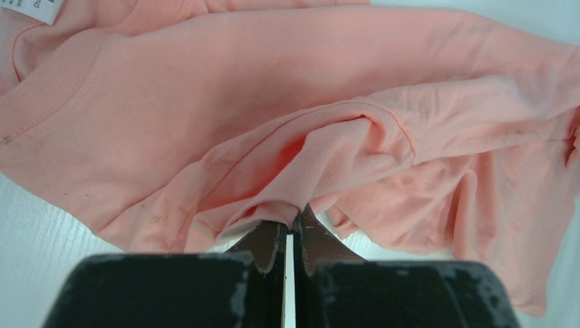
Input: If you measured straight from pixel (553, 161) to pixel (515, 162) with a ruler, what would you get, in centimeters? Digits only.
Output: 6.5
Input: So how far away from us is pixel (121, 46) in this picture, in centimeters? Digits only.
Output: 16.7
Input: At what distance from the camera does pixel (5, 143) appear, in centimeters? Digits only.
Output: 15.5
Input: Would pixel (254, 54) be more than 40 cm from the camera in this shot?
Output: Nope
